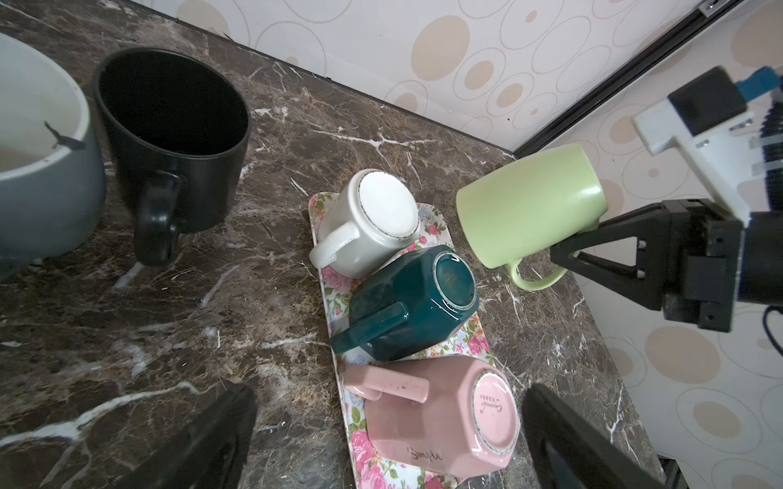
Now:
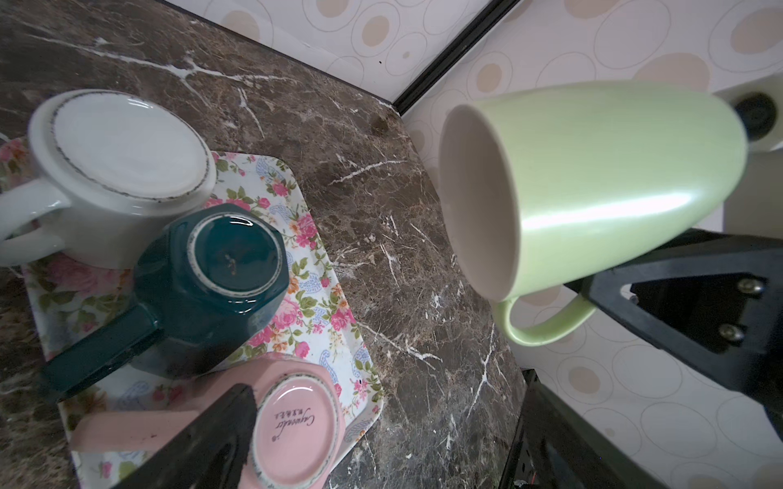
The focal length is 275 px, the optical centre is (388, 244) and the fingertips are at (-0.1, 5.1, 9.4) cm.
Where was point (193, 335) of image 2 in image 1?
[424, 329]
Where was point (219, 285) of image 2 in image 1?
[448, 298]
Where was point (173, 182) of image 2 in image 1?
[404, 227]
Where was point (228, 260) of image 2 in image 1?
[448, 283]
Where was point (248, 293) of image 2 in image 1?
[462, 307]
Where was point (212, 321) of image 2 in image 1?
[439, 322]
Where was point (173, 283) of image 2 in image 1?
[425, 292]
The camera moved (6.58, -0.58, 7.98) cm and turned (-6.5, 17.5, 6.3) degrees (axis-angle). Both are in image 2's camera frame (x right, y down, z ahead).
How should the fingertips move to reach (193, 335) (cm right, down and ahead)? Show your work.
Match in image 1: (424, 329)
Lens distortion: small
With the camera's turn undone = (424, 329) rotated by (6.5, -17.5, -6.3) degrees = (347, 296)
Parallax in x = 347 - 193 = 154 px
Pixels from centre = 347 - 388 = -41 px
Depth = (focal length × move right - pixels from centre × move ahead) / parallax = (275 × 6.58 - (-41) × 7.98) / 154 = (1809.5 - (-327.18)) / 154 = 2136.68 / 154 = 13.9 cm
Right of the camera ≈ -9.9 cm
Down from the camera ≈ 4.3 cm
From the fingertips = (right, down, depth) - fingertips = (-9.9, 4.3, 13.9) - (-0.1, 5.1, 9.4) = (-9.8, -0.8, 4.5) cm
Between the fingers? no
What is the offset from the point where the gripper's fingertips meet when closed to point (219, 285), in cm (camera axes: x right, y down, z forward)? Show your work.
Match in image 1: (448, 298)
Lens distortion: small
With the camera's turn undone = (448, 298) rotated by (6.5, -17.5, -6.3) degrees = (367, 263)
Parallax in x = 367 - 219 = 148 px
Pixels from centre = 367 - 388 = -21 px
Depth = (focal length × move right - pixels from centre × move ahead) / parallax = (275 × 6.58 - (-21) × 7.98) / 148 = (1809.5 - (-167.58)) / 148 = 1977.08 / 148 = 13.4 cm
Right of the camera ≈ -8.3 cm
Down from the camera ≈ 1.8 cm
From the fingertips = (right, down, depth) - fingertips = (-8.3, 1.8, 13.4) - (-0.1, 5.1, 9.4) = (-8.2, -3.3, 4.0) cm
Between the fingers? no
